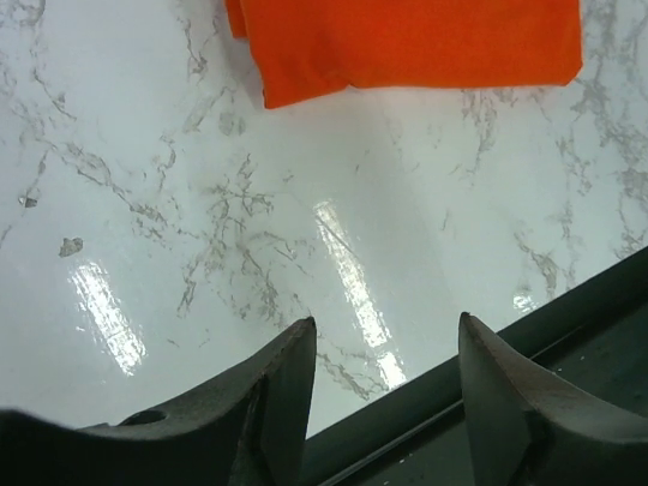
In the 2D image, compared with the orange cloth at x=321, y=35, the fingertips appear lower.
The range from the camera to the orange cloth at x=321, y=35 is 21 centimetres.
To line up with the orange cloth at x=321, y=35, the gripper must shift left.
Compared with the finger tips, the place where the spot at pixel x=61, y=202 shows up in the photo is higher.
